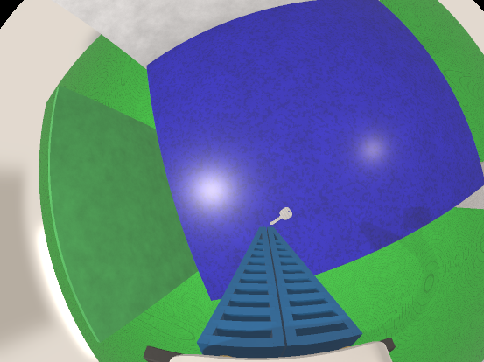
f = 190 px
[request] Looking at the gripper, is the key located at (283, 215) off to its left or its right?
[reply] right
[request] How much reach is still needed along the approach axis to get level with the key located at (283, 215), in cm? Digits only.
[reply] 24.9
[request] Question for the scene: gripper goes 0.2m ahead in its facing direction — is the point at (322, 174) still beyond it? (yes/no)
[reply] yes
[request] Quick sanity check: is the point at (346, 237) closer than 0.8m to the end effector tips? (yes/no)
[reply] yes
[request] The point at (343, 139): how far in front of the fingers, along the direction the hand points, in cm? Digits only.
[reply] 29.5
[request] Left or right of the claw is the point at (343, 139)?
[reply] right
